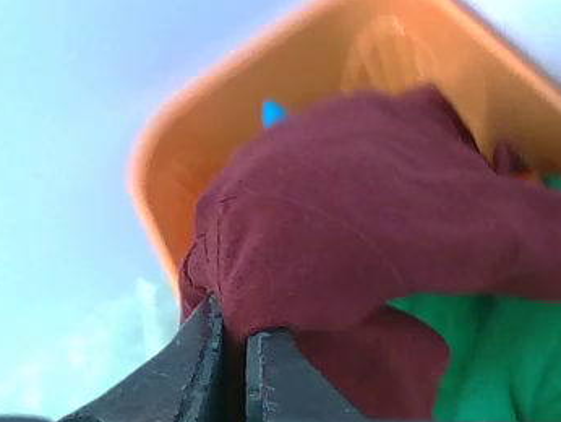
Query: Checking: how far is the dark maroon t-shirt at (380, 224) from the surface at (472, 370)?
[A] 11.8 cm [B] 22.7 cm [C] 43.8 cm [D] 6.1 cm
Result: [B]
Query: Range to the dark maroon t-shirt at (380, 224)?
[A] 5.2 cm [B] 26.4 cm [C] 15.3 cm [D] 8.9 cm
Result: [C]
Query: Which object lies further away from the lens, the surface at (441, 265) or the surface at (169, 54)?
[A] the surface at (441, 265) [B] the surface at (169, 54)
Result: [B]
